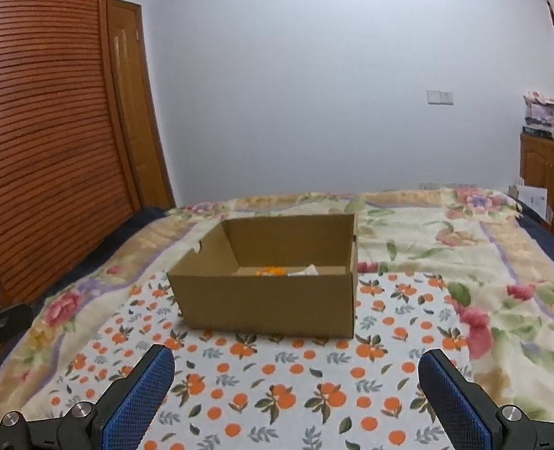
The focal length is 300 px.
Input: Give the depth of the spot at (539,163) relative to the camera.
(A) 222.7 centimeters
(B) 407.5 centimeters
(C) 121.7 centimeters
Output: (C) 121.7 centimeters
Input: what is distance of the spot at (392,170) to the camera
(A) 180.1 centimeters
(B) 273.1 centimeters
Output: (A) 180.1 centimeters
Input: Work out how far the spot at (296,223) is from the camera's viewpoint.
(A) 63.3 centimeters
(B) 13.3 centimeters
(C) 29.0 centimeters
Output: (A) 63.3 centimeters
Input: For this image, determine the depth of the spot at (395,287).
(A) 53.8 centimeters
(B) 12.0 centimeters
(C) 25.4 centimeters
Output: (A) 53.8 centimeters
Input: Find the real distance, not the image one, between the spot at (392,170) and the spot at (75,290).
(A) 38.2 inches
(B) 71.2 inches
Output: (B) 71.2 inches
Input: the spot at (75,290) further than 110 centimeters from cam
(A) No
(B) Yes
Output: (A) No
